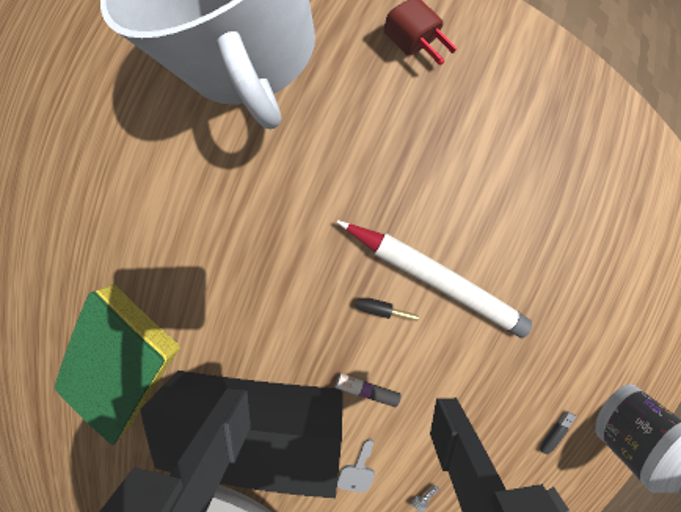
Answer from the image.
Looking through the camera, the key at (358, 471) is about 8.6 in away.
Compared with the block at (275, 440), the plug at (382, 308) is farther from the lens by 1.5 in.
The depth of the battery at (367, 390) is 8.0 in.
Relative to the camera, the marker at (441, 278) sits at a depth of 7.5 in.
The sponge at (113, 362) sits 7.2 in from the camera.
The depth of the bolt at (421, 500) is 8.6 in.
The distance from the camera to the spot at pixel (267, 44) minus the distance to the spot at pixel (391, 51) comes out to -2.1 in.
